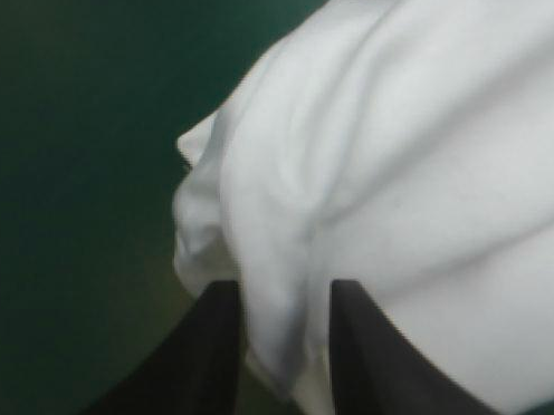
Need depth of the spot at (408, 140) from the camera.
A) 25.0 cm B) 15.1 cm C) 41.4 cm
B
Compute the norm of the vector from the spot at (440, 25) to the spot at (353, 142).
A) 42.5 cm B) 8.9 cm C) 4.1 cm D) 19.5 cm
C
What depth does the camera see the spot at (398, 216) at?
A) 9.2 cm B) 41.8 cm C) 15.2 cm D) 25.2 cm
C
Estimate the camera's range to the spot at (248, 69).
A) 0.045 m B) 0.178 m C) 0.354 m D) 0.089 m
B
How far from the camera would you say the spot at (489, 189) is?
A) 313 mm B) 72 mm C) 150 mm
C
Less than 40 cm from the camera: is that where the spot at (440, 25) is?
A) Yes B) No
A
